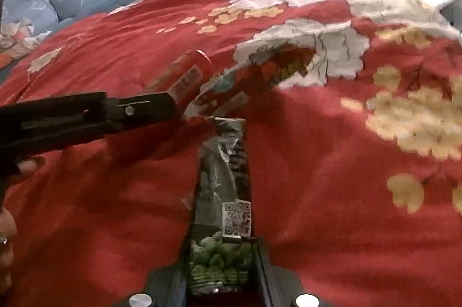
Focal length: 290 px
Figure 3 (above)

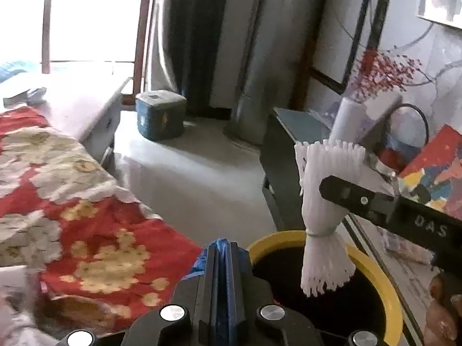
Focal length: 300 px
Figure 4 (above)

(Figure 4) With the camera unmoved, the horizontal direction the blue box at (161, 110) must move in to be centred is right.
